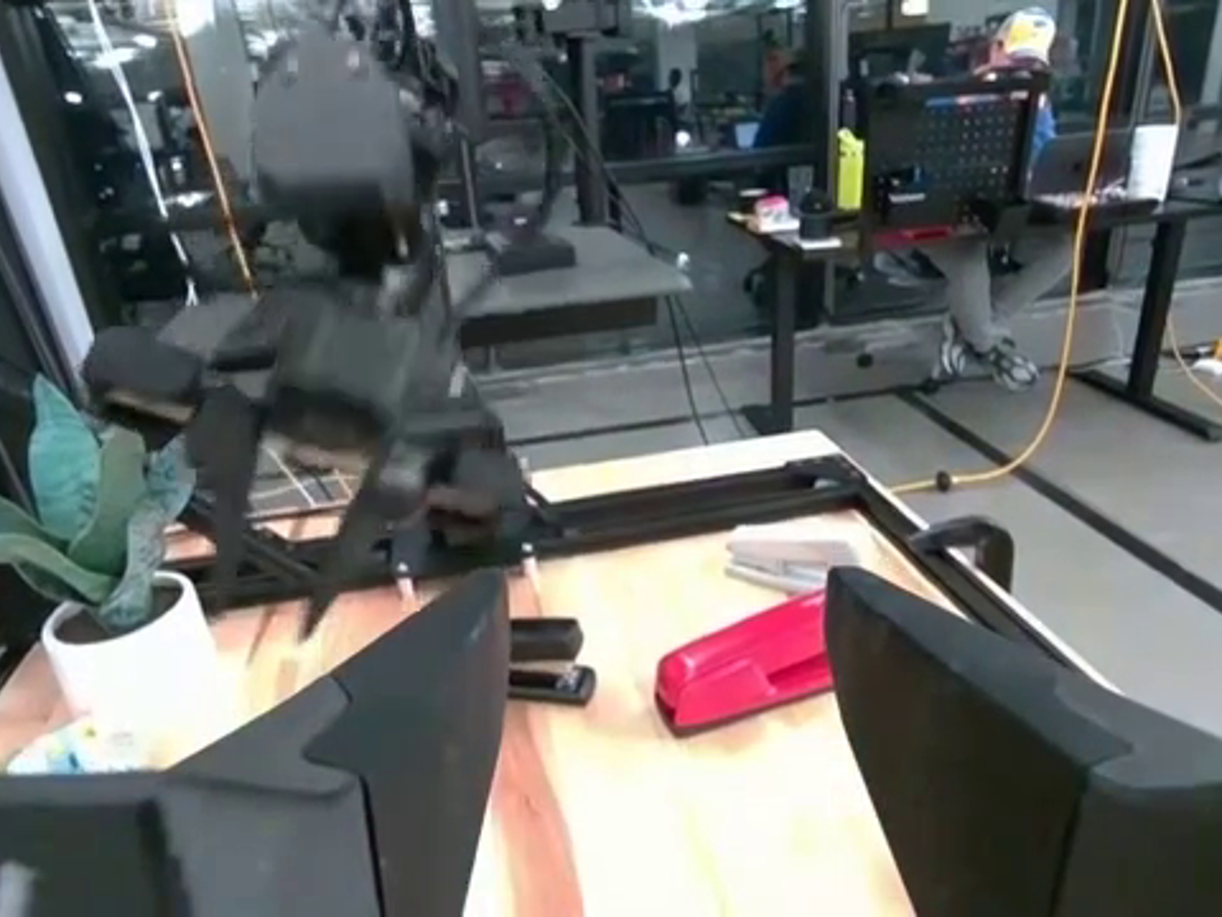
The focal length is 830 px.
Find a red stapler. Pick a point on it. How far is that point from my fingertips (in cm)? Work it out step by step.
Where the fingertips would meet: at (679, 600), depth ≈ 10.9 cm
Red stapler: at (754, 666), depth ≈ 51.8 cm
Forward = object depth - fingertip depth = 51.8 - 10.9 = 40.9 cm
Right of the fingertips ≈ 8.7 cm
Down from the fingertips ≈ 11.1 cm
Distance = √(forward² + right² + down²) = √(40.9² + 8.7² + 11.1²) = 43.3 cm
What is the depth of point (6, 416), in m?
0.595
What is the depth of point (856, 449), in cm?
286.3
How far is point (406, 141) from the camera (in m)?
0.314
